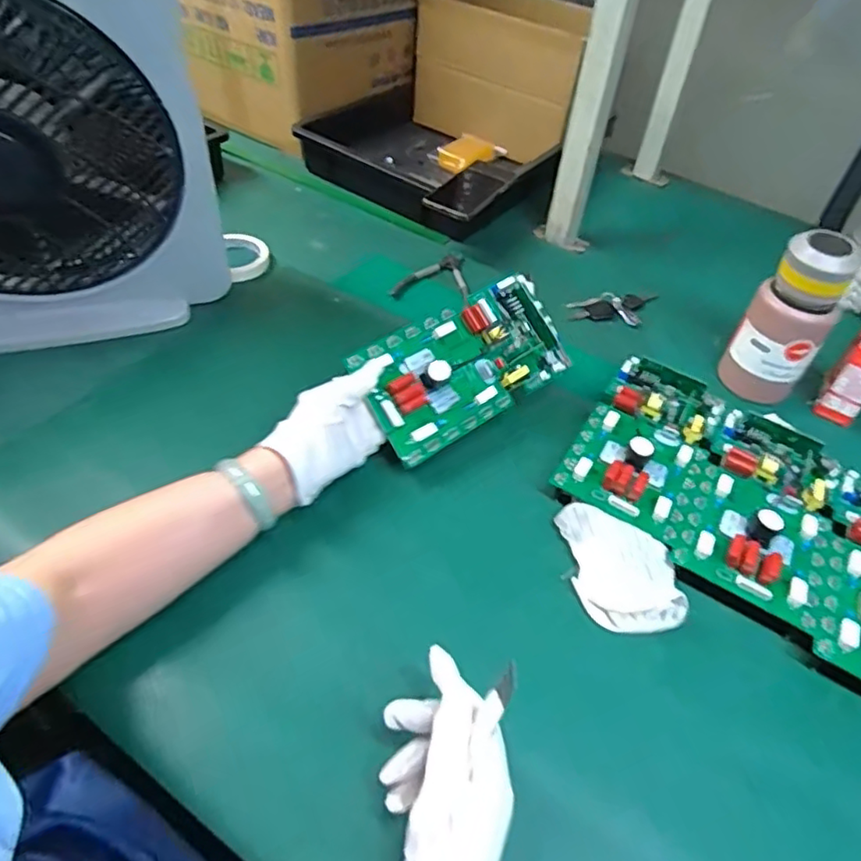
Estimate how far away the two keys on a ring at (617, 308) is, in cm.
85.8
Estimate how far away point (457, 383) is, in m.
0.610
